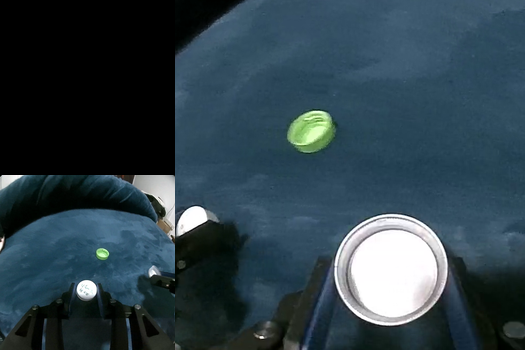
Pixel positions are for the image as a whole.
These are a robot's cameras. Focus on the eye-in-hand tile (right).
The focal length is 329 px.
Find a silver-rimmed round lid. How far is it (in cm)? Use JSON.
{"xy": [391, 270], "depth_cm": 12.0}
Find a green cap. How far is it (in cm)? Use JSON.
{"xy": [311, 131], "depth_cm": 21.5}
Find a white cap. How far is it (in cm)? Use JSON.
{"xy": [193, 219], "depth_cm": 18.2}
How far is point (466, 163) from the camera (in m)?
0.176
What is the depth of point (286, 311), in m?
0.094
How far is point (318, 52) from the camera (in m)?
0.274
